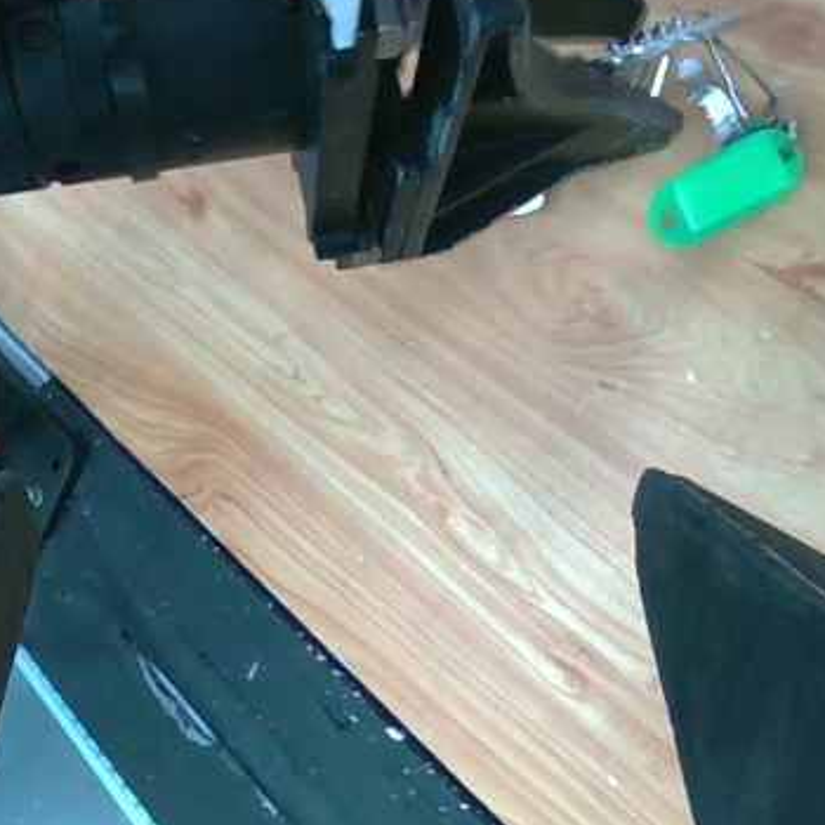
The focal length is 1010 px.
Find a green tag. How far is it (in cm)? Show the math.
Location: (743, 180)
Opposite edges: (651, 226), (799, 149)
Size in the image = √((799 − 651)² + (226 − 149)²) = 167 px
Actual size ≈ 4.7 cm
Distance from the camera = focal length × actual size ÷ size in the image = 1010 × 4.7 ÷ 167 = 28.4 cm
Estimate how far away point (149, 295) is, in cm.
47.2
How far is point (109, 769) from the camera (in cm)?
45.8
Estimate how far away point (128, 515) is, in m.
0.466
